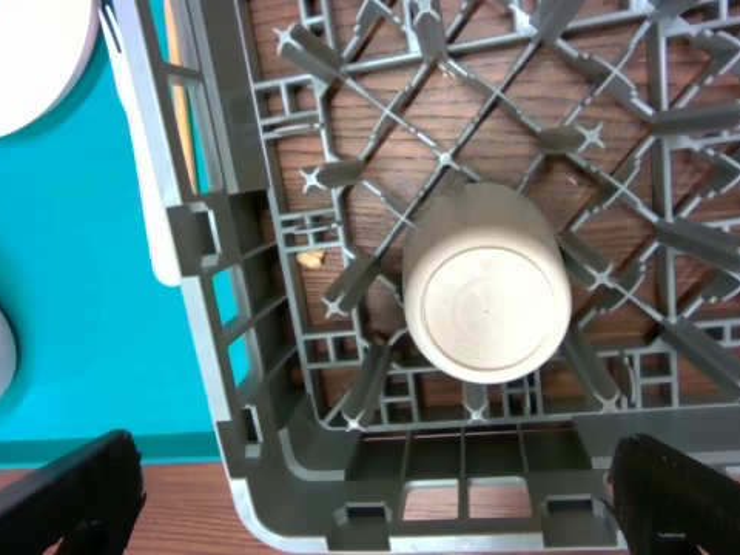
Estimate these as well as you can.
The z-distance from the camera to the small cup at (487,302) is 16.9 centimetres.
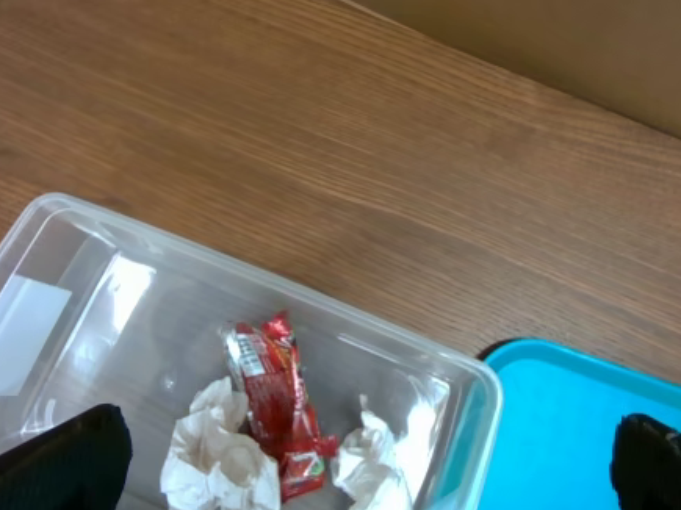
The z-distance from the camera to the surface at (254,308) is 40.3 centimetres.
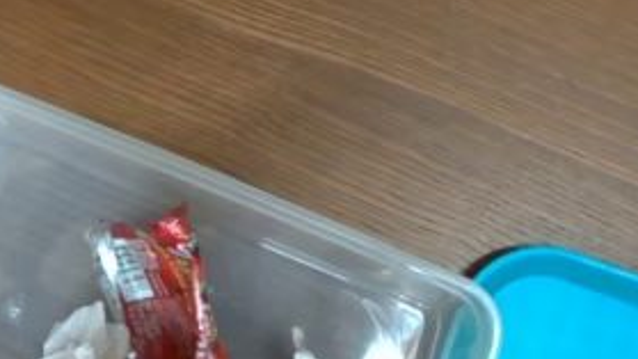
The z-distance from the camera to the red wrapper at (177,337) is 36.0 centimetres.
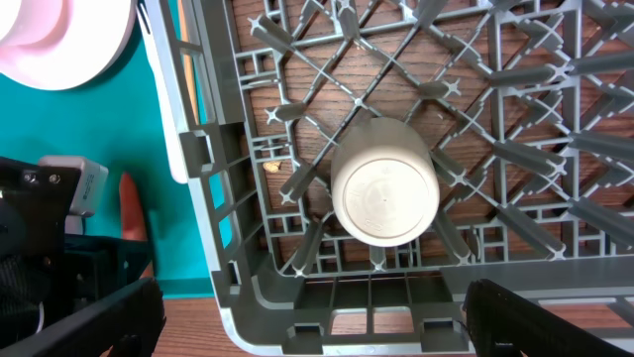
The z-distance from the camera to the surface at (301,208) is 28.8 centimetres.
